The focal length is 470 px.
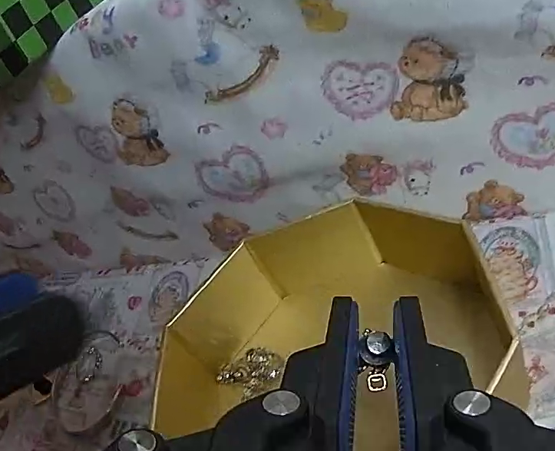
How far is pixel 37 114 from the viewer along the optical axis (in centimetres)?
21.8

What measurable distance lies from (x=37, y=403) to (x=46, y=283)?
10.9 centimetres

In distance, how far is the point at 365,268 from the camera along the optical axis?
0.671ft

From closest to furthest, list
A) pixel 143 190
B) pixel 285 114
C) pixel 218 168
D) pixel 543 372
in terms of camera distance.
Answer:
pixel 543 372 → pixel 285 114 → pixel 218 168 → pixel 143 190

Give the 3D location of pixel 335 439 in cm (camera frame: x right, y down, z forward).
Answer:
(0.8, 3.7, 7.5)

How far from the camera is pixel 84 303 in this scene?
291 mm

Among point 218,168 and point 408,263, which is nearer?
point 408,263

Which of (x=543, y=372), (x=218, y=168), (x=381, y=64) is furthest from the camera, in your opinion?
(x=218, y=168)

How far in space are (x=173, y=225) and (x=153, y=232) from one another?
0.72 inches

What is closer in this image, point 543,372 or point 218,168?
point 543,372

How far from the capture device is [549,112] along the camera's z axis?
5.94 inches

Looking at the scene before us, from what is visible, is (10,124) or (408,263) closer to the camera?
(408,263)

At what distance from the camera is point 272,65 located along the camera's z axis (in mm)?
170

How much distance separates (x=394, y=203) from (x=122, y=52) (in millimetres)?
135

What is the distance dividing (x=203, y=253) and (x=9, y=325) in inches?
6.45

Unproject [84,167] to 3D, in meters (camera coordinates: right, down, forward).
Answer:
(-0.106, -0.029, 0.240)

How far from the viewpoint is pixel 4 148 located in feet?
0.807

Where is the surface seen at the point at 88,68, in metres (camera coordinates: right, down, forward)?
(-0.086, -0.066, 0.189)

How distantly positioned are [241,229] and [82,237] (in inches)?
4.74

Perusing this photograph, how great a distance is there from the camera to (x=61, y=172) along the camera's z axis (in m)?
0.250

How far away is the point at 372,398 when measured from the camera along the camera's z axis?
15.6 centimetres

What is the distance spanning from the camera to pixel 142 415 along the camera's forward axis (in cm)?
20.6

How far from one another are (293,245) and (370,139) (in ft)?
0.176
